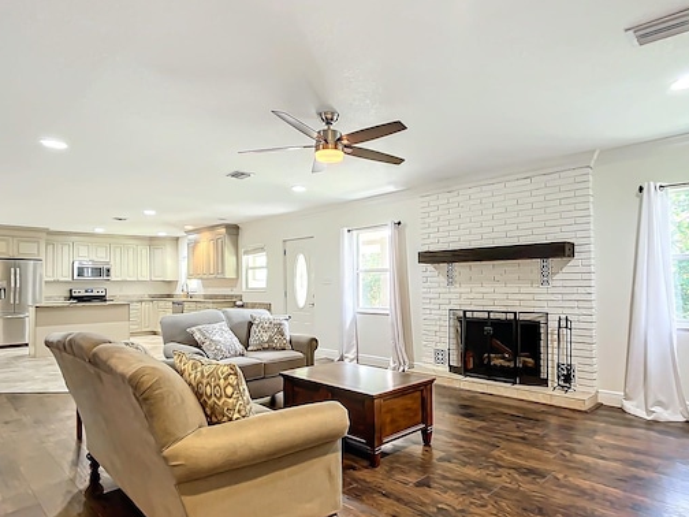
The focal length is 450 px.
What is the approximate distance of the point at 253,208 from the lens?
7.53 meters

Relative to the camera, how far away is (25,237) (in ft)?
30.9

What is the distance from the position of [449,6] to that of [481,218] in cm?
344

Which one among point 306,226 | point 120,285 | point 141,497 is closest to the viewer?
point 141,497

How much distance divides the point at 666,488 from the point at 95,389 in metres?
3.25

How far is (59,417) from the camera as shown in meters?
4.31

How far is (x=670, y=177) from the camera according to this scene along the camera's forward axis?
3.94 m

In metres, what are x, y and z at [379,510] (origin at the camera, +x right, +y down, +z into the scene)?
(0.19, 1.37, 2.40)

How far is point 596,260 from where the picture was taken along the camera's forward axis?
439cm

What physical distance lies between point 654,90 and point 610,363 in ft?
8.48

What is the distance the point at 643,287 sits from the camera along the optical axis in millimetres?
3967

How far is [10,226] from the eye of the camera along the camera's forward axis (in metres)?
9.10

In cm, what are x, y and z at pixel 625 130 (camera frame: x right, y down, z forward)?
(239, -108, 376)

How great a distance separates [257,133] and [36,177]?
3060 millimetres

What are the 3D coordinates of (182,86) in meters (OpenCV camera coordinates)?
(-1.00, -1.07, 2.94)

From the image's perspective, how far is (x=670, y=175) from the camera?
12.9ft

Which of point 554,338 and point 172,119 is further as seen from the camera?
point 554,338

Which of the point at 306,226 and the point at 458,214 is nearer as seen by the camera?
the point at 458,214

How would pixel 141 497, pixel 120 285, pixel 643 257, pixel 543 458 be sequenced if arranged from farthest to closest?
1. pixel 120 285
2. pixel 643 257
3. pixel 543 458
4. pixel 141 497

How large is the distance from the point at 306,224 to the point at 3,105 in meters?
4.89

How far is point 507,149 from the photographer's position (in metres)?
4.31

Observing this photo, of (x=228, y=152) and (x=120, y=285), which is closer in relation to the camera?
(x=228, y=152)

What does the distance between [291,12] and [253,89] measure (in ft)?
2.84
